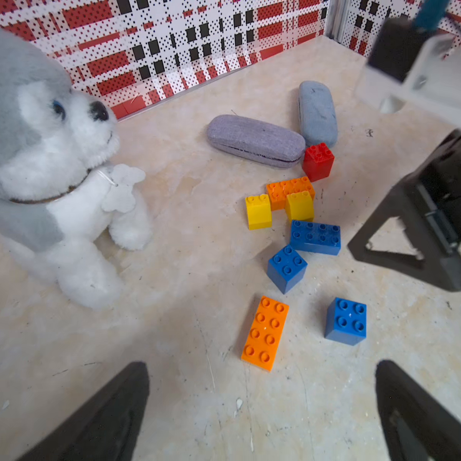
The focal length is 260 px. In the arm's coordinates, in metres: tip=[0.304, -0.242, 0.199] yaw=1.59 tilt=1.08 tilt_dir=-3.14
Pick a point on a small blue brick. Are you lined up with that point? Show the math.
Small blue brick: at (345, 312)
Spot straight below the gripper: (256, 404)
Error right in the image ≈ 0.090 m
Error up in the image ≈ 0.070 m
Image right, in the arm's axes = (cos(yaw), sin(yaw)) = (cos(1.59), sin(1.59)) = (-0.019, 1.000)
Image up, in the arm's axes = (-sin(yaw), cos(yaw)) = (-1.000, -0.019)
Move = error right × image right + error up × image up = 0.090 × (-0.019, 1.000) + 0.070 × (-1.000, -0.019) = (-0.072, 0.089) m
Target = tip + move = (0.304, -0.242) + (-0.072, 0.089) = (0.232, -0.153) m
Distance to move = √((-0.072)² + 0.089²) = 0.114 m
Lined up (within 0.02 m)? 0.114 ≥ 0.02, so no
